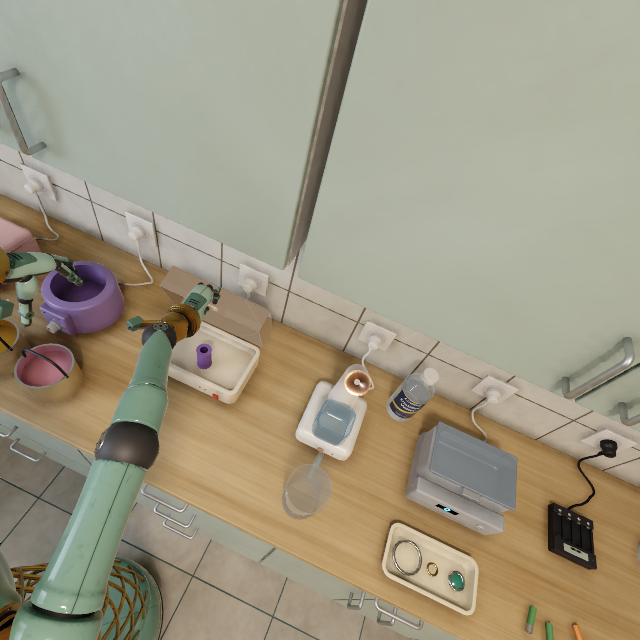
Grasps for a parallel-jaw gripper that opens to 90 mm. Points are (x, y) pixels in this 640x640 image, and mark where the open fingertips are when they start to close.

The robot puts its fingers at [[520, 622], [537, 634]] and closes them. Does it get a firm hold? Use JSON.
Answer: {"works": true}

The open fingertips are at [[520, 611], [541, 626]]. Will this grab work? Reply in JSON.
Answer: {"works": true}

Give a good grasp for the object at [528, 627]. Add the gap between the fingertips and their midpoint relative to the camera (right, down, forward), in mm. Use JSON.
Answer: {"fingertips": [[521, 612], [539, 625]], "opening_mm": 40, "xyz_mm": [447, 635, 810]}

